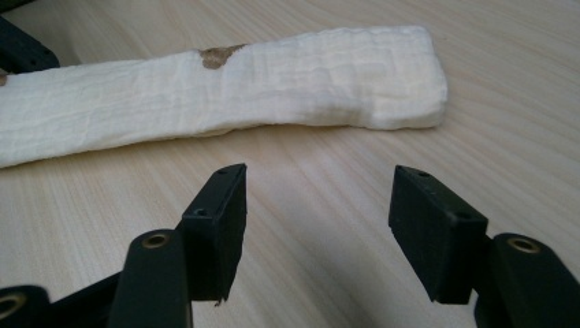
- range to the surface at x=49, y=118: 0.18 m
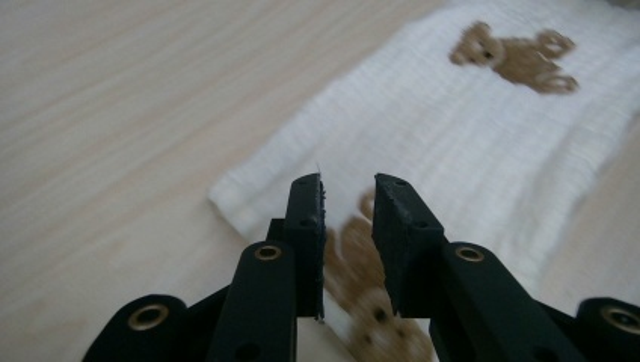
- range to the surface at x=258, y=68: 0.22 m
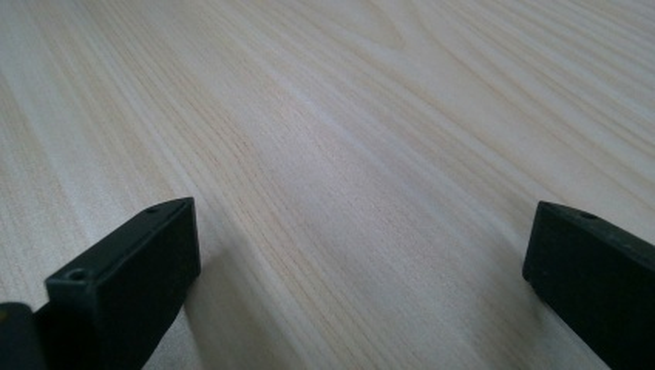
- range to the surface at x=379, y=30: 0.14 m
